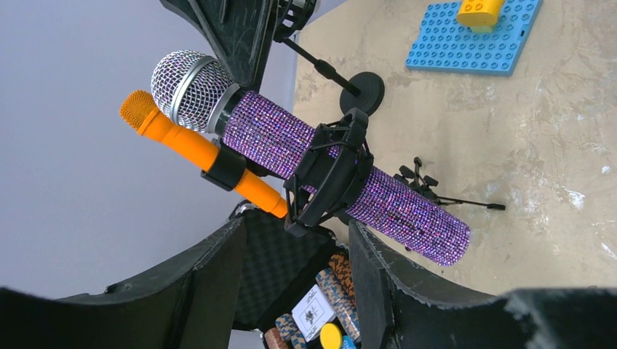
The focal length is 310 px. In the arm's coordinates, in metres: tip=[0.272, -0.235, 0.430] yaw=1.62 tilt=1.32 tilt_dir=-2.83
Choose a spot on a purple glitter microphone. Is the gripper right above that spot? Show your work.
Purple glitter microphone: pixel (200, 98)
Going straight down, the gripper lands at: (518, 273)
Gap right in the picture ≈ -0.053 m
Gap up in the picture ≈ 0.082 m
Picture right, in the arm's axes = (cos(yaw), sin(yaw)) = (cos(1.62), sin(1.62)) = (-0.049, 0.999)
Picture up, in the arm's axes = (-sin(yaw), cos(yaw)) = (-0.999, -0.049)
Move = gap right × picture right + gap up × picture up = -0.053 × (-0.049, 0.999) + 0.082 × (-0.999, -0.049) = (-0.079, -0.057) m
New position = tip + move = (0.272, -0.235) + (-0.079, -0.057) = (0.193, -0.292) m
Distance to move = √((-0.079)² + (-0.057)²) = 0.097 m
Lined up (within 0.02 m)? 0.097 ≥ 0.02, so no
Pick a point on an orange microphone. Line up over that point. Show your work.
Orange microphone: pixel (142, 115)
Going straight down, the gripper lands at: (518, 273)
Gap right in the picture ≈ -0.236 m
Gap up in the picture ≈ 0.156 m
Picture right, in the arm's axes = (cos(yaw), sin(yaw)) = (cos(1.62), sin(1.62)) = (-0.049, 0.999)
Picture up, in the arm's axes = (-sin(yaw), cos(yaw)) = (-0.999, -0.049)
Move = gap right × picture right + gap up × picture up = -0.236 × (-0.049, 0.999) + 0.156 × (-0.999, -0.049) = (-0.144, -0.243) m
New position = tip + move = (0.272, -0.235) + (-0.144, -0.243) = (0.128, -0.478) m
Distance to move = √((-0.144)² + (-0.243)²) = 0.282 m
Lined up before moving (within 0.02 m)? 0.282 ≥ 0.02, so no
